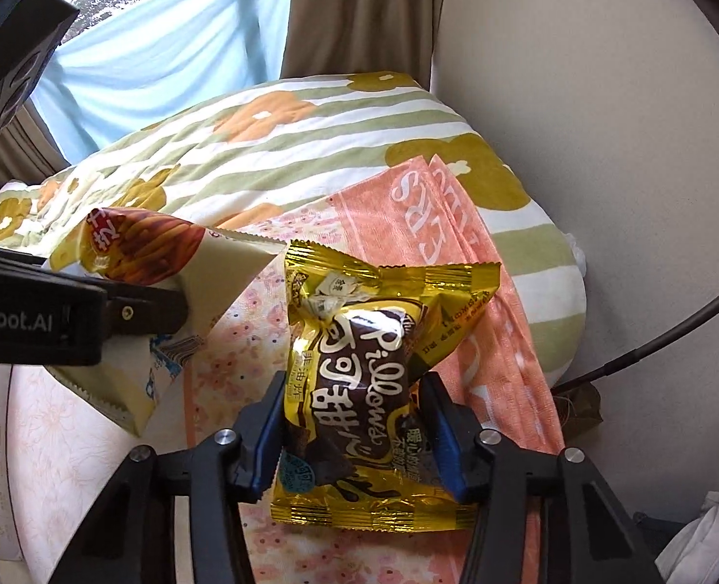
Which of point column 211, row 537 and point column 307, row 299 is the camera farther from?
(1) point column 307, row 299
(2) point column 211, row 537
1
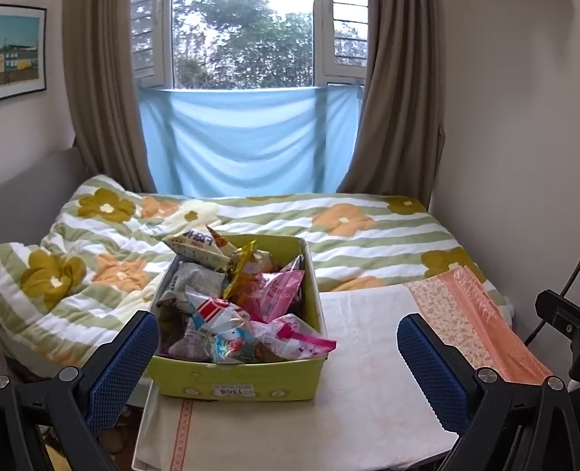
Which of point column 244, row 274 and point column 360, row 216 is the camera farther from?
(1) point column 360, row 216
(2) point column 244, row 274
1
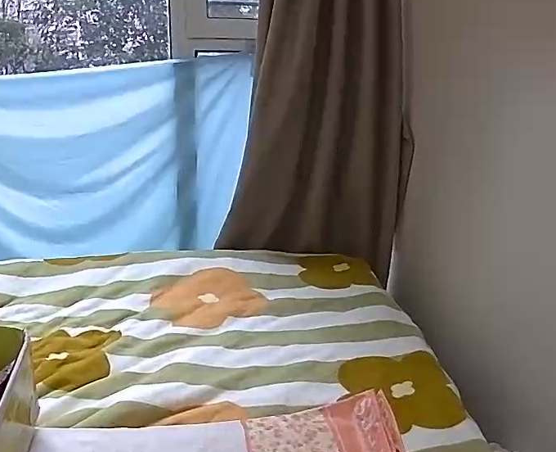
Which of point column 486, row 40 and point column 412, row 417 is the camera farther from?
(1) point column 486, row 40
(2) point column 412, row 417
1
